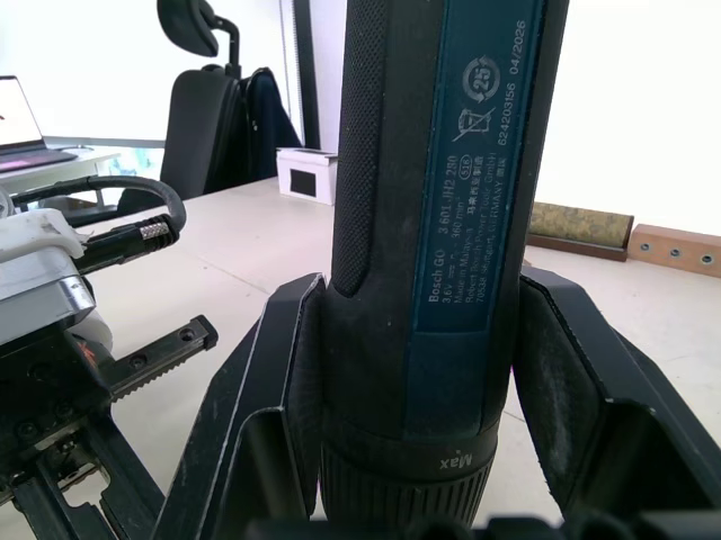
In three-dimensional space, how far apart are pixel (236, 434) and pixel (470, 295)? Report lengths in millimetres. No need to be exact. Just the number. 41
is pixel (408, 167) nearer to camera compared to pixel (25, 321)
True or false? True
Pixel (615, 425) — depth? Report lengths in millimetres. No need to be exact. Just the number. 59
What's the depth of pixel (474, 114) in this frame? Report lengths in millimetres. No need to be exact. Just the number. 66
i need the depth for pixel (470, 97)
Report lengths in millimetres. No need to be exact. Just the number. 65
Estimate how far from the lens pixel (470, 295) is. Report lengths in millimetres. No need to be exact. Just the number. 73
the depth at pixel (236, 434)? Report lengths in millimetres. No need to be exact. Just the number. 57
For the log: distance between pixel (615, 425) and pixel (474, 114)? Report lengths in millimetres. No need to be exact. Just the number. 48
